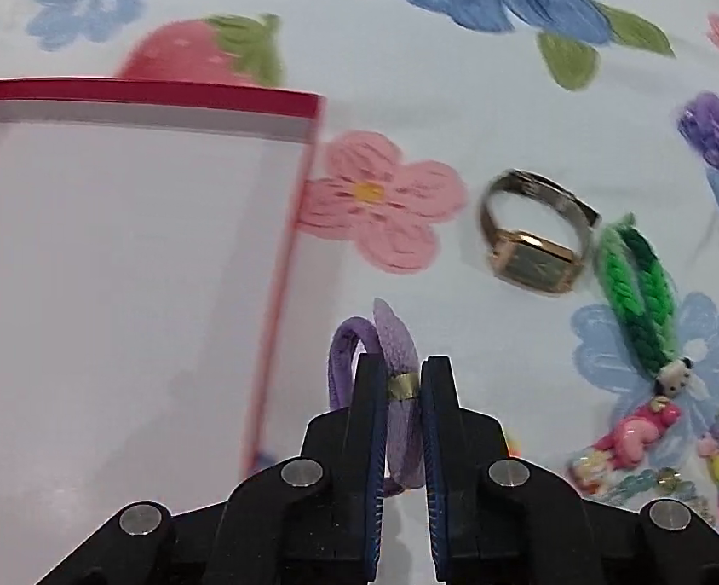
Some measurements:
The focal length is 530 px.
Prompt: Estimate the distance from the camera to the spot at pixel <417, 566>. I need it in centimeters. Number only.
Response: 16.0

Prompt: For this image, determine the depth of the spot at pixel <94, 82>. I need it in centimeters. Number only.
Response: 23.8

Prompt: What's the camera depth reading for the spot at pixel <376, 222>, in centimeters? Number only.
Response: 23.8

